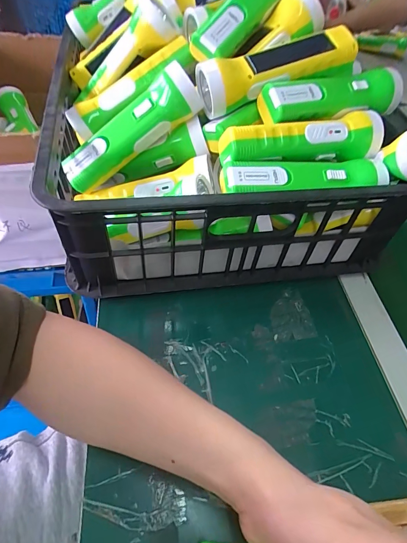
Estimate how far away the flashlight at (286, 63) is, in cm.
35.6
